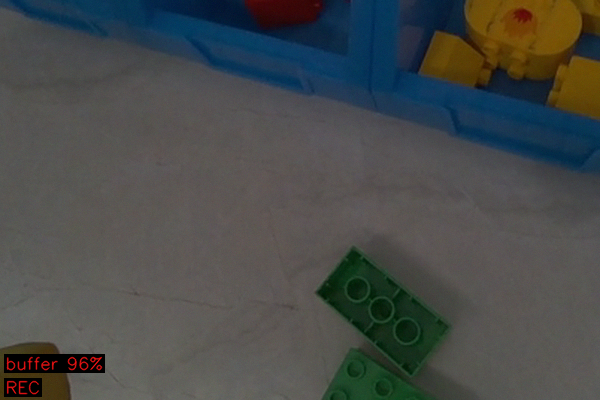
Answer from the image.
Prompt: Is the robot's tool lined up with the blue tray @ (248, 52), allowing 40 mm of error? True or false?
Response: false

